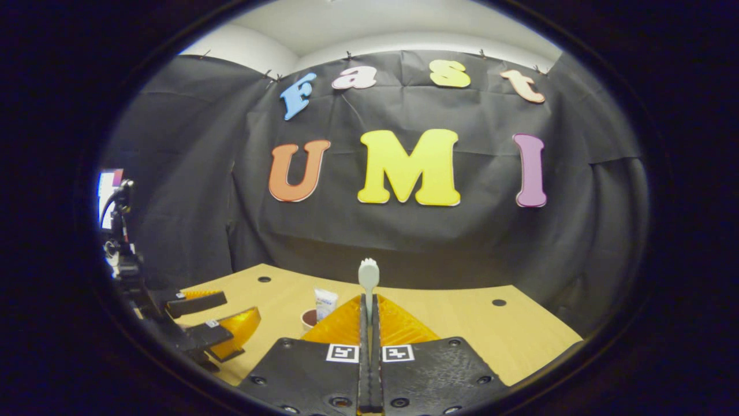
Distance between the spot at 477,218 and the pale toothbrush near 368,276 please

0.551 m.

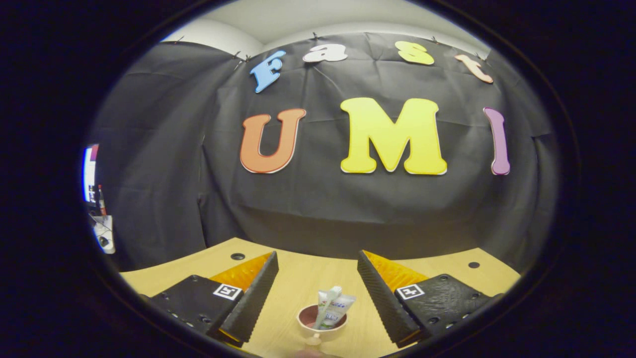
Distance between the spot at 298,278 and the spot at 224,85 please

1.199 m.

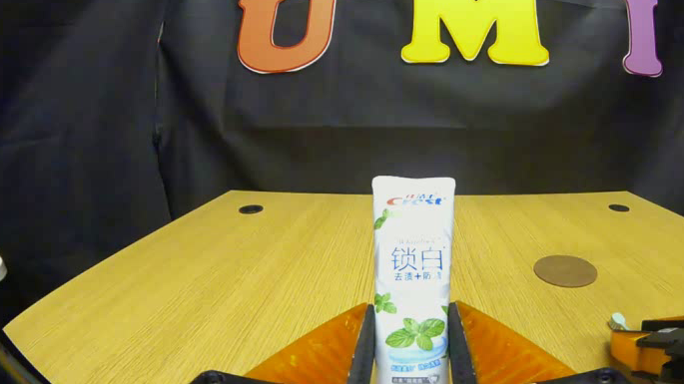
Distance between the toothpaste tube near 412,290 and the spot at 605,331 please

0.262 m.

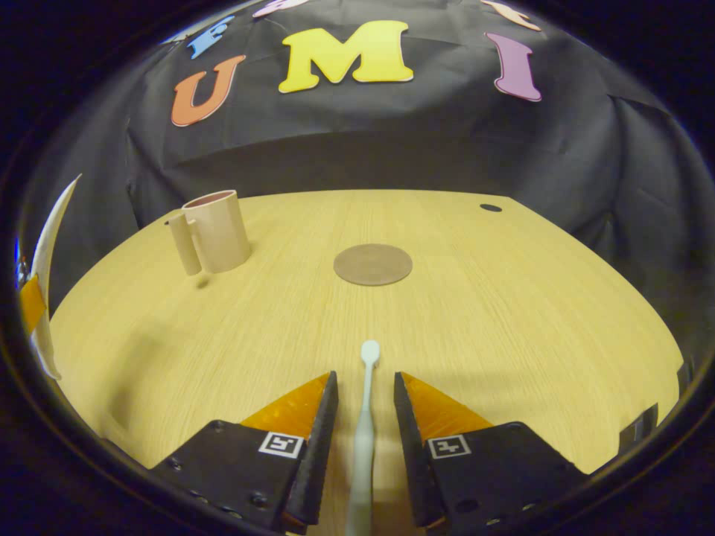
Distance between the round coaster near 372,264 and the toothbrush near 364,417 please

0.210 m.

